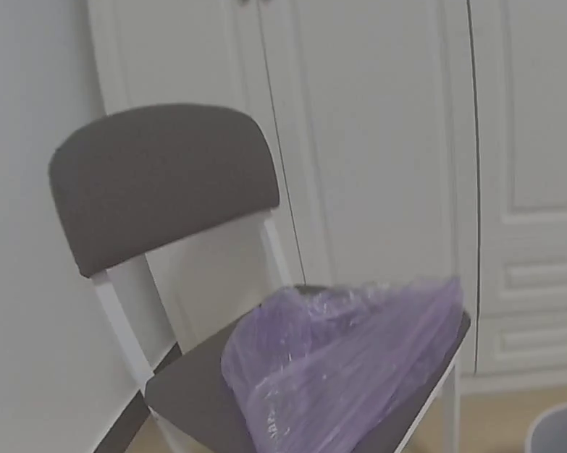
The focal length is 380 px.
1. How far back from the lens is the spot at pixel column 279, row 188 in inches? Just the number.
32
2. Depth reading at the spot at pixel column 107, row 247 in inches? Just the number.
19
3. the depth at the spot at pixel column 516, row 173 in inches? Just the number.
27
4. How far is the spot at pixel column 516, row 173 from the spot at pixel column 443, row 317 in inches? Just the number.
17
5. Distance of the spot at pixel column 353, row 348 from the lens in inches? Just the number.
15
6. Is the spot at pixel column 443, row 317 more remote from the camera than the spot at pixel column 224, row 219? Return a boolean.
False
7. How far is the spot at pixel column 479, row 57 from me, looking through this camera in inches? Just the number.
25
